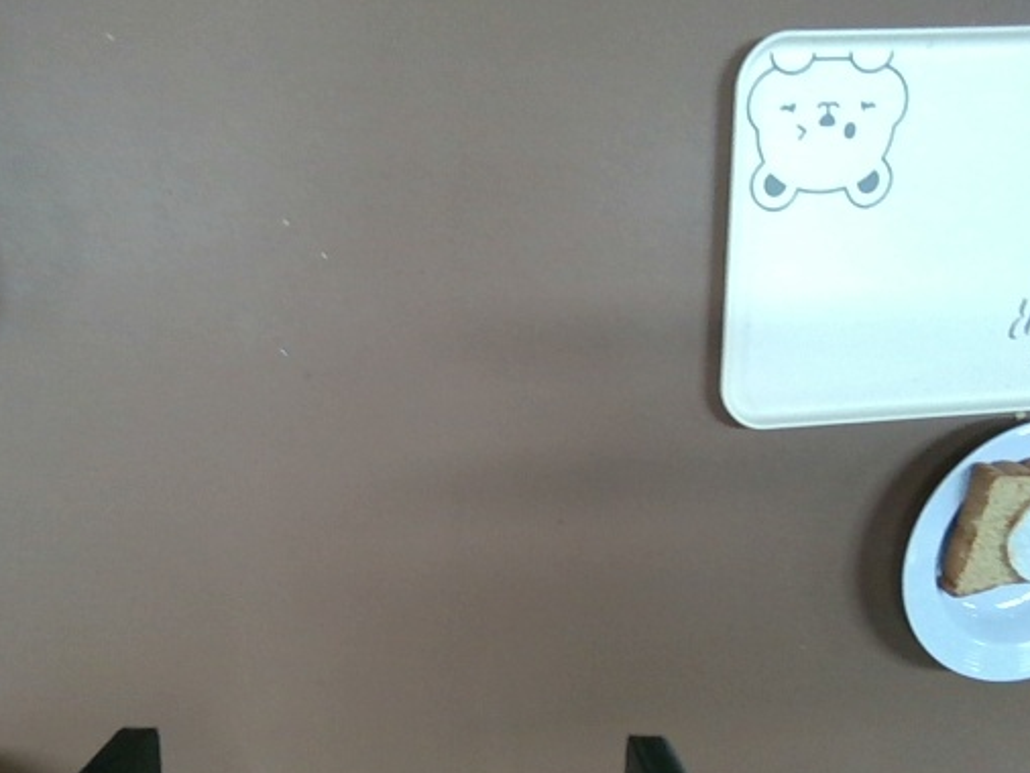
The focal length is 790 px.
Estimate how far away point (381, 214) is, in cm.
52.5
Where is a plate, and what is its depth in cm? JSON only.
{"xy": [1010, 633], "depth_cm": 64.0}
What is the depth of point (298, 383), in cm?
54.8
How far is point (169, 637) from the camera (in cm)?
58.7
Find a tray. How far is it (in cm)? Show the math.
Location: (910, 212)
Edges: (904, 31), (904, 418)
Size in pixels = 418 - 31 = 387 px
True size ≈ 26.9 cm
Distance = focal length × true size / size in pixels = 790 × 26.9 / 387 = 54.9 cm
